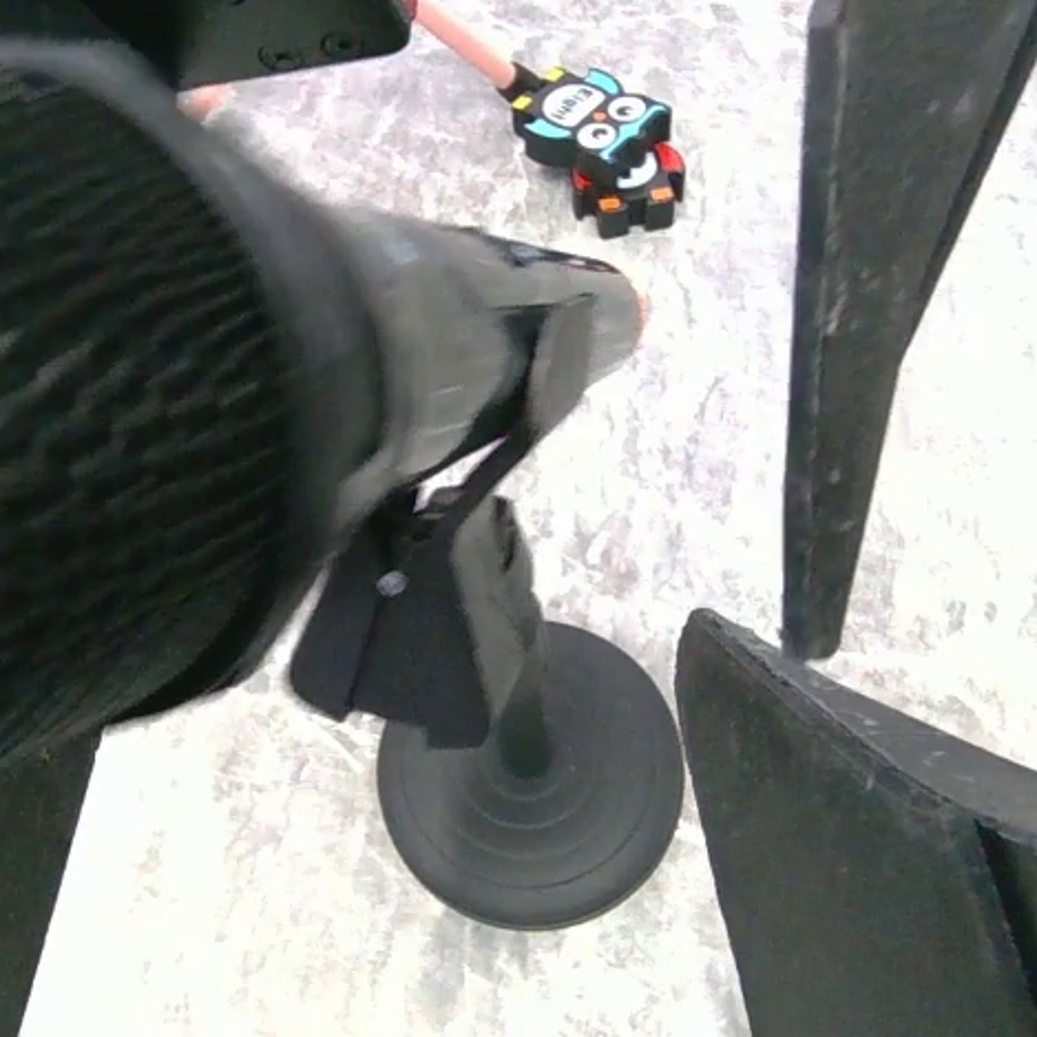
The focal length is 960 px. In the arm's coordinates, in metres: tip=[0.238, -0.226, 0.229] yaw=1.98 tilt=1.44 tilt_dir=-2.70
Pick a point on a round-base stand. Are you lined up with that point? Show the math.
Round-base stand: at (529, 821)
Spot straight below the gripper: (414, 665)
Error right in the image: about 0.003 m
Error up in the image: about 0.018 m, ignoring height (the point only appears below the landing spot because of the viewpoint)
Image right, in the arm's axes = (cos(yaw), sin(yaw)) = (cos(1.98), sin(1.98)) = (-0.398, 0.917)
Image up, in the arm's axes = (-sin(yaw), cos(yaw)) = (-0.917, -0.398)
Move = error right * image right + error up * image up = 0.003 * (-0.398, 0.917) + 0.018 * (-0.917, -0.398) = (-0.018, -0.004) m
Goal = tip + move = (0.238, -0.226) + (-0.018, -0.004) = (0.220, -0.230) m
Distance to move = sqrt((-0.018)^2 + (-0.004)^2) = 0.018 m
Lined up (within 0.02 m)? 0.018 < 0.02, so yes
